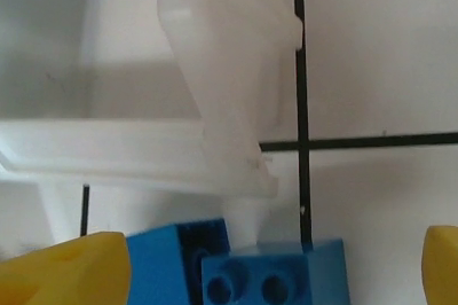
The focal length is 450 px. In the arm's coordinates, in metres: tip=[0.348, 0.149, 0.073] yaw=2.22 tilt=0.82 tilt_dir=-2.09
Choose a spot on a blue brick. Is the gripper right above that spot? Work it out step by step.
Blue brick: at (275, 294)
Spot straight below the gripper: (331, 240)
Offset right in the picture: about -0.011 m
Offset up in the picture: about -0.013 m
Picture right, in the arm's axes = (cos(yaw), sin(yaw)) = (cos(2.22), sin(2.22)) = (-0.605, 0.797)
Picture up, in the arm's axes = (-sin(yaw), cos(yaw)) = (-0.797, -0.605)
Move = offset right * picture right + offset up * picture up = -0.011 * (-0.605, 0.797) + (-0.013) * (-0.797, -0.605) = (0.017, -0.001) m
Target = tip + move = (0.348, 0.149) + (0.017, -0.001) = (0.365, 0.148) m
Length of the move = sqrt(0.017^2 + (-0.001)^2) = 0.017 m
Lined up (within 0.02 m)? 0.017 < 0.02, so yes
